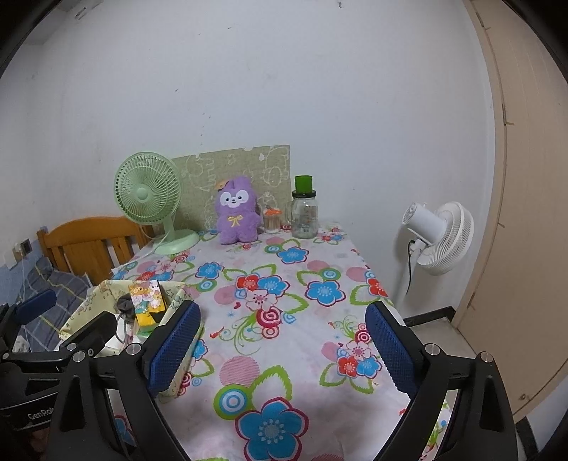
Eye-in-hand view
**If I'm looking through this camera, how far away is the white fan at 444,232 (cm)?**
Maybe 61.5 centimeters.

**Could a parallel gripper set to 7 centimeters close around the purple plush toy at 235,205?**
No.

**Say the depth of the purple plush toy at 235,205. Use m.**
Close to 0.661 meters.

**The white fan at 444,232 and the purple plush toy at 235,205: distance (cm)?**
My estimate is 72.2 centimeters.

